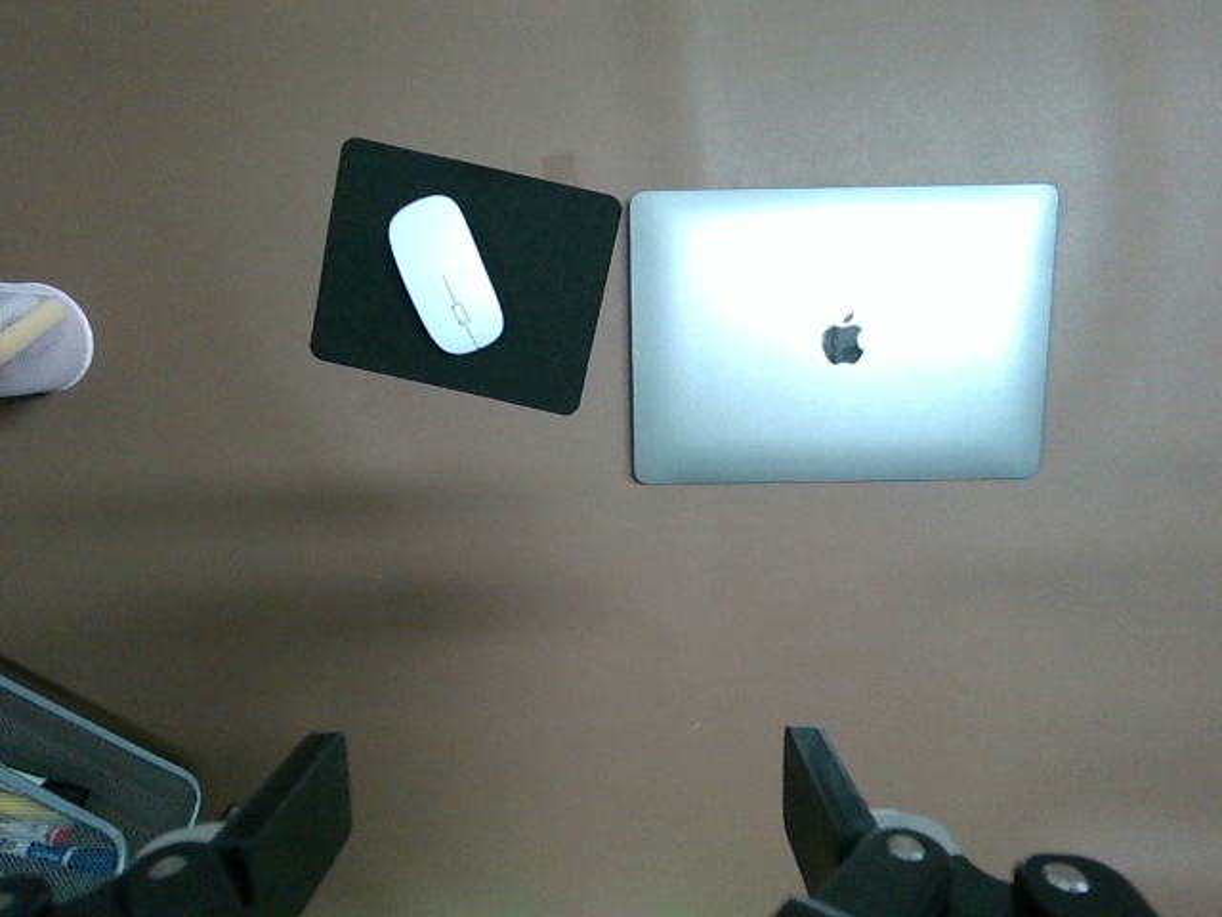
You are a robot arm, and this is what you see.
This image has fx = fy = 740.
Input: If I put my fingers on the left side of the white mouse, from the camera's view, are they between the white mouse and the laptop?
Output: No
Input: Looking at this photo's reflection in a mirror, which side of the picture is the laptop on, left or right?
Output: Left
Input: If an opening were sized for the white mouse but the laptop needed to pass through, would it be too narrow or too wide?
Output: Too narrow
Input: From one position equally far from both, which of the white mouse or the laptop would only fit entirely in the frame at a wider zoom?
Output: The laptop
